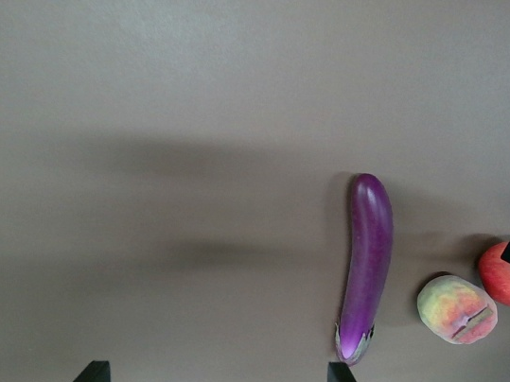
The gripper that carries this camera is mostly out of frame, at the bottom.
Prompt: Based on this wrist cam shot, is the pomegranate left of where the TCP is now? Yes or no?
Response: no

Prompt: how far ahead along the gripper direction is the pomegranate
Response: 0.240 m

